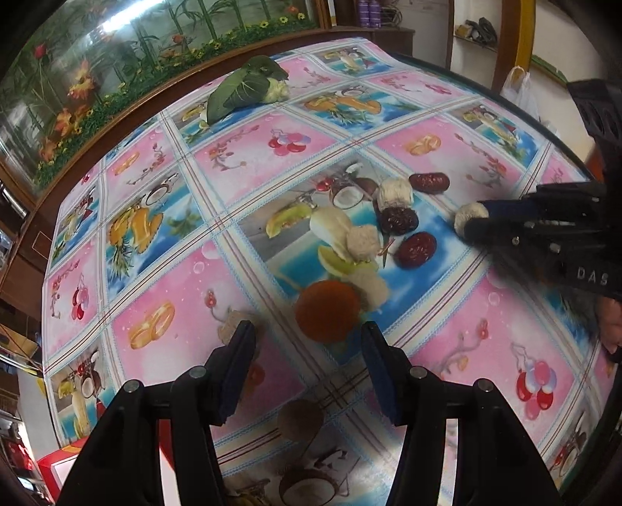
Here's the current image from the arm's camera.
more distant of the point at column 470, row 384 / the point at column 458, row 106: The point at column 458, row 106
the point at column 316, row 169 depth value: 196 millimetres
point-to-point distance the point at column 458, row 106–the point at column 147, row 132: 494 millimetres
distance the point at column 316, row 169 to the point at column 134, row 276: 188 millimetres
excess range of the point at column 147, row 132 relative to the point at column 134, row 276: 120 millimetres
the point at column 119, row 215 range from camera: 224 millimetres
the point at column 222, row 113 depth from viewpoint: 279 millimetres
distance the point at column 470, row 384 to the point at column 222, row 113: 399 millimetres
